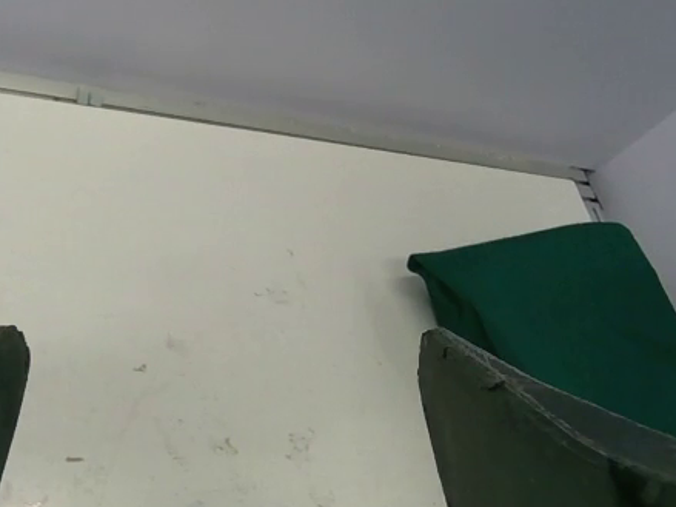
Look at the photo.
Please determine how far apart the point at (x=359, y=369) and the point at (x=307, y=332) are.
(A) 19.5 cm
(B) 11.0 cm
(C) 6.2 cm
(D) 34.7 cm
-> (C)
Straight-line distance, the point at (x=652, y=478) to the point at (x=127, y=242)?
(A) 101.1 cm
(B) 57.0 cm
-> (B)
How much distance separates the camera from the point at (x=359, y=369)?
(A) 115.2 cm
(B) 36.5 cm
(C) 64.8 cm
(D) 20.5 cm
-> (C)
When you look at this picture and think about how far things are from the camera, which would you say is nearer, the point at (x=51, y=503) or the point at (x=652, y=478)?
(A) the point at (x=652, y=478)
(B) the point at (x=51, y=503)
-> (A)
How far does the point at (x=142, y=302) lie from the point of view of this shot?
(A) 56.9 cm
(B) 16.3 cm
(C) 30.5 cm
-> (A)
Is the point at (x=458, y=325) more than 30 cm from where the picture was taken?
(A) No
(B) Yes
-> (B)
Let me know the depth of the point at (x=307, y=332).
(A) 134.8 cm
(B) 64.1 cm
(C) 30.5 cm
(D) 283.7 cm
-> (B)
